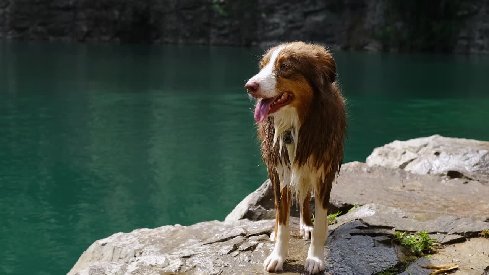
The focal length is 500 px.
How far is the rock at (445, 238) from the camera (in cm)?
354.1
